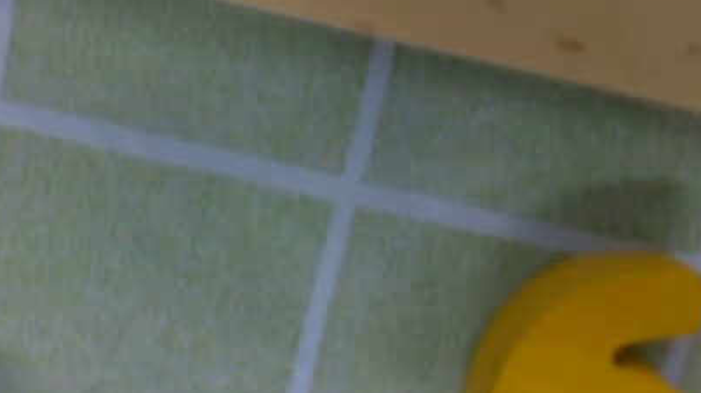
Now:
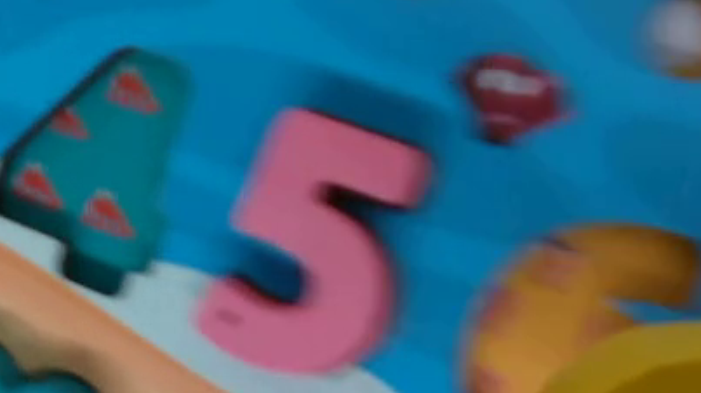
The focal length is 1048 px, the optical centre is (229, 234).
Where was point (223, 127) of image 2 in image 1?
out of view
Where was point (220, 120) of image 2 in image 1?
out of view
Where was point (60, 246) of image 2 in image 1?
out of view
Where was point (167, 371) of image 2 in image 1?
out of view
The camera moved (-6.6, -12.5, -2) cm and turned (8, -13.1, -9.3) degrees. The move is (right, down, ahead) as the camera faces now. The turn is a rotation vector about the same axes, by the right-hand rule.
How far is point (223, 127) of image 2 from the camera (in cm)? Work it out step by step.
Match in image 1: out of view, so can't triangulate
Depth: about 15.8 cm
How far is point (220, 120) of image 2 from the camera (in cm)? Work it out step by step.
Match in image 1: out of view, so can't triangulate
Depth: about 15.8 cm
